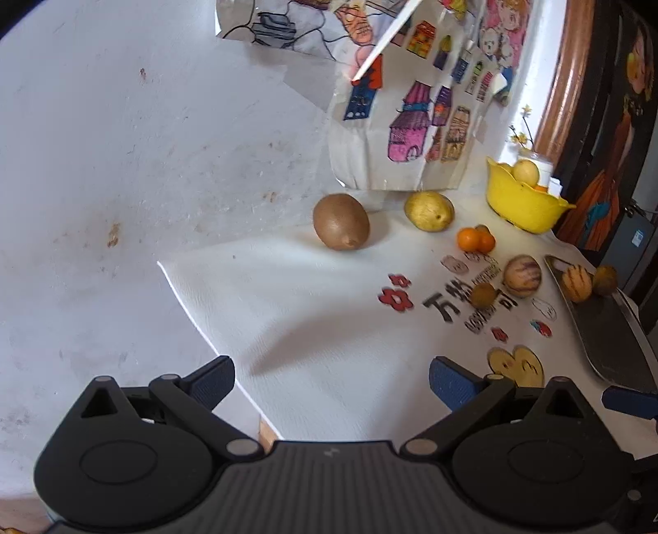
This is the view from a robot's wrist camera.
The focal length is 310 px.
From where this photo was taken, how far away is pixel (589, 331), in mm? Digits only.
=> 289
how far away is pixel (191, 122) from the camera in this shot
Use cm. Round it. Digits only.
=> 18
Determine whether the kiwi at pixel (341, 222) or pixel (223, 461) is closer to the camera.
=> pixel (223, 461)
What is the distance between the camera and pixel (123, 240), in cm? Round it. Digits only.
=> 20
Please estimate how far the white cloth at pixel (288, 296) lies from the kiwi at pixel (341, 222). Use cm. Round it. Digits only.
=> 9
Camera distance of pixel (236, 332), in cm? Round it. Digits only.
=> 19
